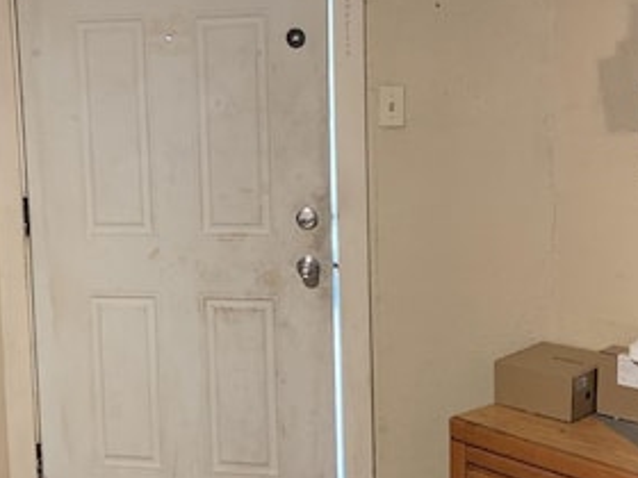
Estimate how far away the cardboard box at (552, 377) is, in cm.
268.9
